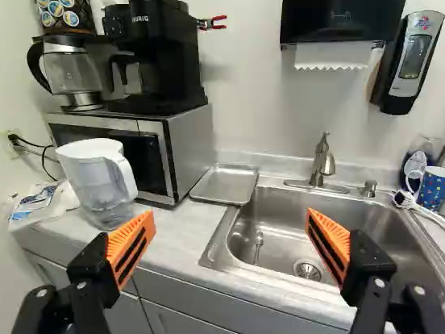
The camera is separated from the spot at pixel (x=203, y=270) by 47.3 cm.
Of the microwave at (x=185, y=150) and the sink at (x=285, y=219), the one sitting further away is the sink.
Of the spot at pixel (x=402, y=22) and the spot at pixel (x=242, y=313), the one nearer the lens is the spot at pixel (x=242, y=313).
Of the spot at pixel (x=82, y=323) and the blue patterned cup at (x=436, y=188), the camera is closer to the spot at pixel (x=82, y=323).
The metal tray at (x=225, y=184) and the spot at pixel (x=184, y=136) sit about 28.6 cm from each other.
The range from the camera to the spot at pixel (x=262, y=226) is 84.0 cm.
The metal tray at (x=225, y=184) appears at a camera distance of 83.0 cm.
